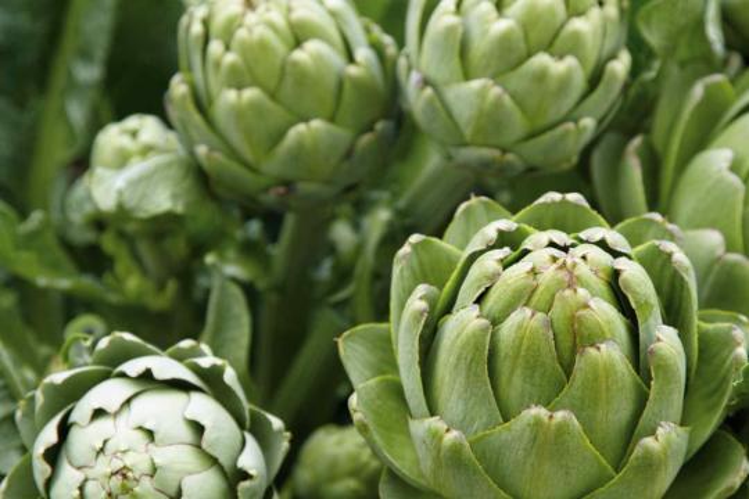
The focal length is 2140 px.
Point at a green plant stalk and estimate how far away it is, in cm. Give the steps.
Pixel: (289, 294)
Endpoints: (264, 398), (310, 207)
Apparent size = sqrt((310 - 264)^2 + (398 - 207)^2) = 196 px
Actual size: about 8.9 cm
Depth = focal length * actual size / apparent size = 2140 * 8.9 / 196 = 97.2 cm
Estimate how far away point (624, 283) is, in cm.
76.0
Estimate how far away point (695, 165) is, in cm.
87.7
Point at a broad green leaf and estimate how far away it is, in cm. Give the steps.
Pixel: (229, 325)
Endpoints: (217, 270), (246, 388)
Apparent size = sqrt((246 - 217)^2 + (388 - 270)^2) = 122 px
Actual size: about 5.1 cm
Depth = focal length * actual size / apparent size = 2140 * 5.1 / 122 = 89.5 cm
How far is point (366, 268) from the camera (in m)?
0.919
